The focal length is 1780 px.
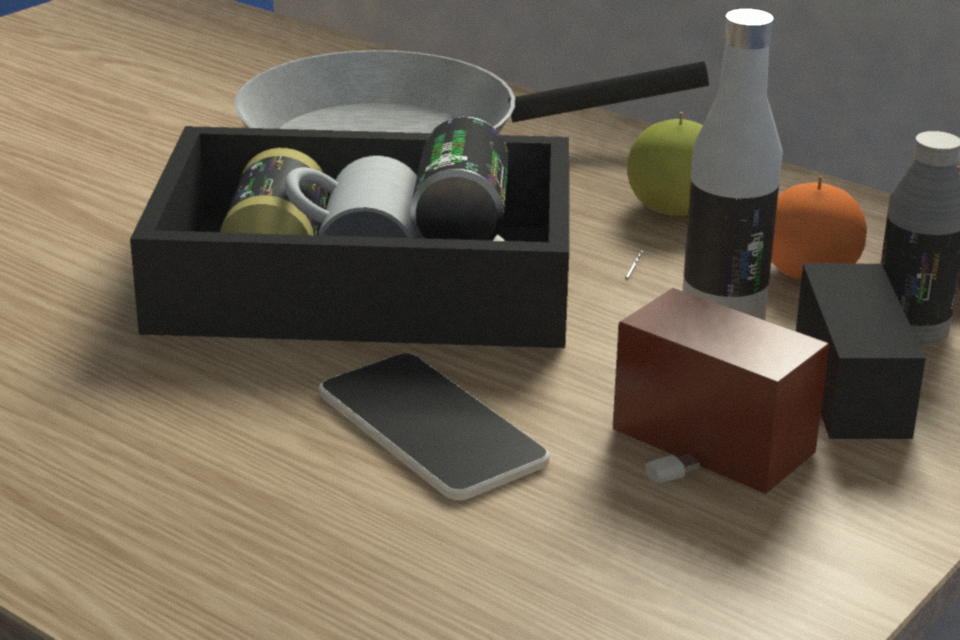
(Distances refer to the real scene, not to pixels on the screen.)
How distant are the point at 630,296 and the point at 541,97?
0.28 metres

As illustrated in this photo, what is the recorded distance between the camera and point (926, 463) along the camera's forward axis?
1.12 metres

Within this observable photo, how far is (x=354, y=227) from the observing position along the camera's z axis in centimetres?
136.2

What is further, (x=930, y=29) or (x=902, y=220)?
(x=930, y=29)

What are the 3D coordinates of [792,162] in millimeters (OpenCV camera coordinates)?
(314, -158, 1783)

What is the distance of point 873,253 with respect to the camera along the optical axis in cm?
137.5

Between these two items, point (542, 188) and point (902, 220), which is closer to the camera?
point (902, 220)

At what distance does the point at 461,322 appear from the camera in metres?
1.23

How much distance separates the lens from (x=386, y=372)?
1.19m

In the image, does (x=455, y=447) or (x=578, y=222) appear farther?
(x=578, y=222)

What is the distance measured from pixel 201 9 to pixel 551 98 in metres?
0.50

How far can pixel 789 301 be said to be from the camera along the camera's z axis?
130.4 cm

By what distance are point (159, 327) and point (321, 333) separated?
0.374 feet

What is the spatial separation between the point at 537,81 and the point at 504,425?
2.889ft

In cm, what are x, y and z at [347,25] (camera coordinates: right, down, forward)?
(-15.7, -34.8, 209.9)

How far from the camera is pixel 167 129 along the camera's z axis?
1574mm

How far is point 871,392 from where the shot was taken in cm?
112.4
